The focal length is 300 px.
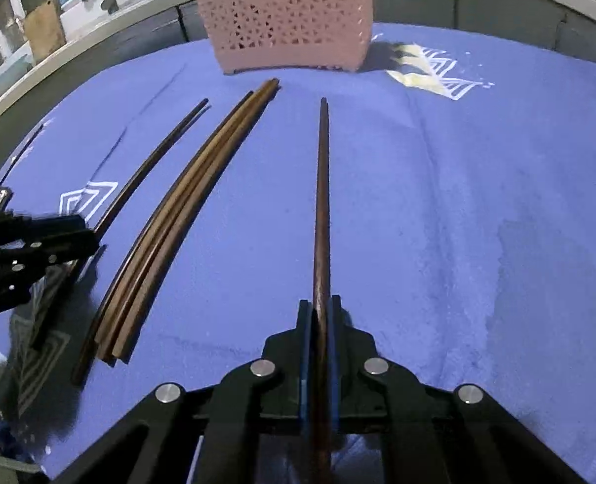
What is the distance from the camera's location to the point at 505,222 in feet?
0.429

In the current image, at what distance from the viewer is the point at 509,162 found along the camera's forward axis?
0.495 ft

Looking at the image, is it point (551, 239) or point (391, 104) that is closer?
point (551, 239)

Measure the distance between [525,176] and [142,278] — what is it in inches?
9.11

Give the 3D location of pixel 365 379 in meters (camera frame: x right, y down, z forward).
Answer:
(0.018, 0.038, 0.075)

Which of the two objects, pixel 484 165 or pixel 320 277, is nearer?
pixel 320 277

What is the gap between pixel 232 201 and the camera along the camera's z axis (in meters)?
0.172

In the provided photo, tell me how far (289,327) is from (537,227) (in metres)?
0.138

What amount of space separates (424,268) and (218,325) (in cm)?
9.7

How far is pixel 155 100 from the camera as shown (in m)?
0.281

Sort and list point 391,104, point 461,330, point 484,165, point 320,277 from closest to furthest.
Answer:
point 461,330, point 320,277, point 484,165, point 391,104

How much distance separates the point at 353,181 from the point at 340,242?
0.040 m

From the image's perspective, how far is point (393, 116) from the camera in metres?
0.190

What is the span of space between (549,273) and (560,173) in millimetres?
84

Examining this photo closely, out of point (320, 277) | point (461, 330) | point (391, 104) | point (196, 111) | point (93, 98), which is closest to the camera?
point (461, 330)

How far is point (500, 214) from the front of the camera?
0.134 metres

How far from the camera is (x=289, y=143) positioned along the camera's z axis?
0.627 feet

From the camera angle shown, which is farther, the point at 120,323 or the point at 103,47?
the point at 103,47

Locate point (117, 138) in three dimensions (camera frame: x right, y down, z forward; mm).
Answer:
(-180, -100, 249)

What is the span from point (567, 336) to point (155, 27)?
0.852 m

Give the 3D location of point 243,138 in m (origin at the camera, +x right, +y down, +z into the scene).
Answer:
(-0.039, -0.072, 0.202)

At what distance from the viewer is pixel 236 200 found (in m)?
0.171

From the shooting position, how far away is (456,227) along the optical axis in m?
0.135
